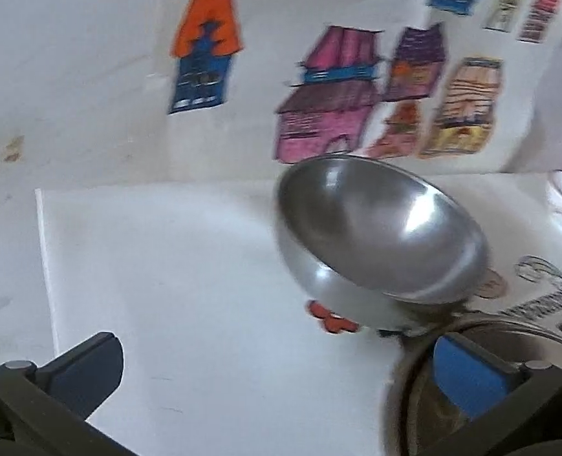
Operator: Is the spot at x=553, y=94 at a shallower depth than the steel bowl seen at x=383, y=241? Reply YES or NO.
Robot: NO.
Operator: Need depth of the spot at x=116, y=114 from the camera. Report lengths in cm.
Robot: 28.1
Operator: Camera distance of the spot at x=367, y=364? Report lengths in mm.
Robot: 243
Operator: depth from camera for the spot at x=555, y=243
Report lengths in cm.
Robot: 38.9
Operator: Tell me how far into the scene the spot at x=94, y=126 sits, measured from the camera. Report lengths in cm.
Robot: 28.0
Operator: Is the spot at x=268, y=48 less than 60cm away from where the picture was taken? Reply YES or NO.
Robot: YES.
